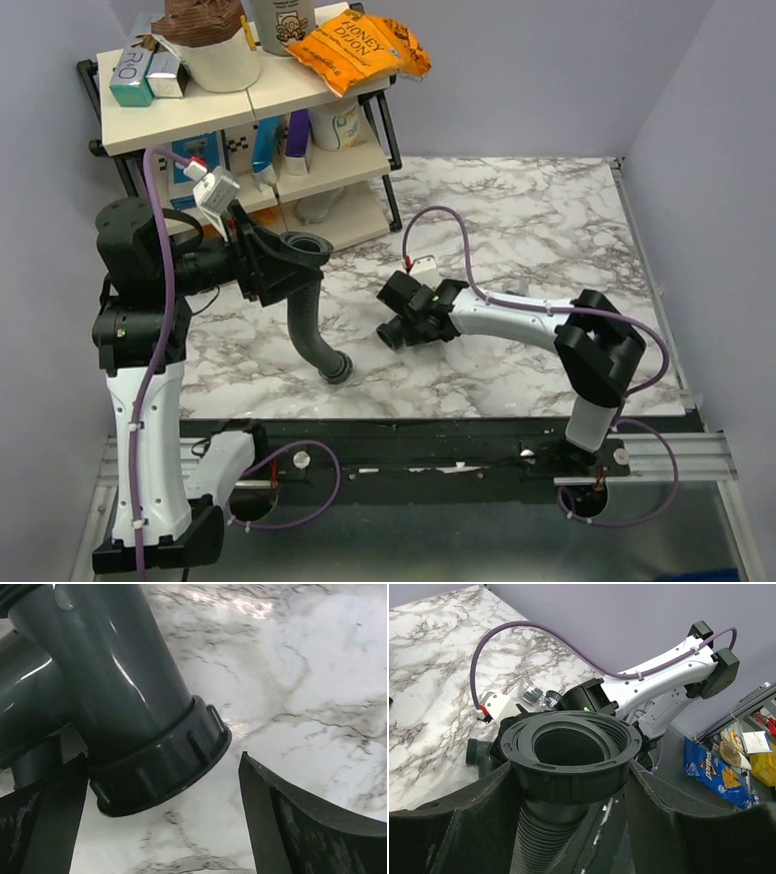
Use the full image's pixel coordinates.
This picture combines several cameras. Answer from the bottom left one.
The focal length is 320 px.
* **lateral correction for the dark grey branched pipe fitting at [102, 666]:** 2 centimetres left.
